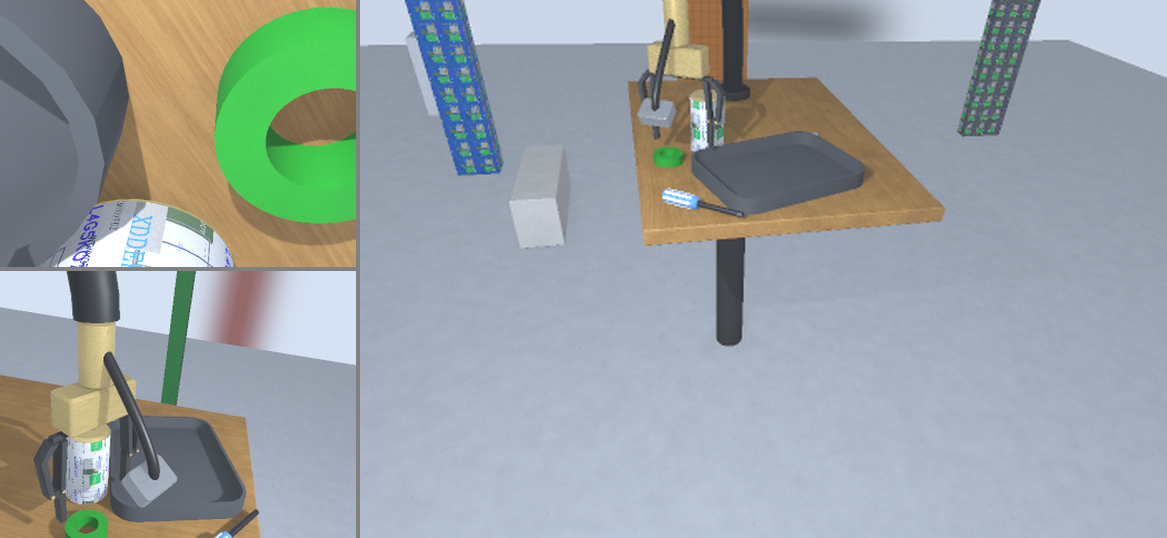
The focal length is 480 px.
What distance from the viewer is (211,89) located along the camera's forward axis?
0.14m

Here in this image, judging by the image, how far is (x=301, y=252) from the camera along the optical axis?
173 millimetres

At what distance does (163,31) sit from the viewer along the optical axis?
128 mm

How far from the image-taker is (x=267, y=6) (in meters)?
0.12

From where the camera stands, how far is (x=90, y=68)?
4.49 inches

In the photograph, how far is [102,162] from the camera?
0.12 m

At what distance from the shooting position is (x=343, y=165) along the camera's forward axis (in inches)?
5.28

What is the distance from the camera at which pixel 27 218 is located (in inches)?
6.47

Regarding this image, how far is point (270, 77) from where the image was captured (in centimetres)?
11.1
